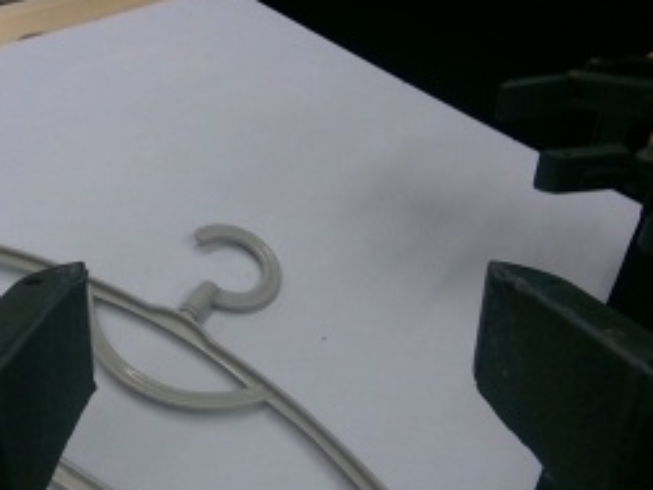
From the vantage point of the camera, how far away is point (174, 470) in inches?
9.87

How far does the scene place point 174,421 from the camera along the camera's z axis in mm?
267

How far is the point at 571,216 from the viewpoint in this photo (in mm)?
516

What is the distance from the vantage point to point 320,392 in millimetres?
309

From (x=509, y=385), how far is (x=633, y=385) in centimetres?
2.5

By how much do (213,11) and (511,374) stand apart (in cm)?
59.0

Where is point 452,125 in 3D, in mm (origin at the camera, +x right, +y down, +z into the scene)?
(118, -114, 567)

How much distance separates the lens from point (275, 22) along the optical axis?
0.623 metres

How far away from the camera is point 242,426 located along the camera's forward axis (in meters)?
0.279

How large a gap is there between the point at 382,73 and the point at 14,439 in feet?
1.927

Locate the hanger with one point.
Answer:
(270, 278)

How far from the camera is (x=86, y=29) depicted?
0.494m

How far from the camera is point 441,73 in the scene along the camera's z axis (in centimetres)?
96.8

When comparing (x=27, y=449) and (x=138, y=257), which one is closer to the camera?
(x=27, y=449)

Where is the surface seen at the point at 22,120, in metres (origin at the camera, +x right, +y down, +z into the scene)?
(-0.220, -0.091, 0.380)

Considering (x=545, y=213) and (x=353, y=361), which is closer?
(x=353, y=361)

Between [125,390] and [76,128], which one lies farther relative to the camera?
[76,128]

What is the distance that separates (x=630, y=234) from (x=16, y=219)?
0.487 metres
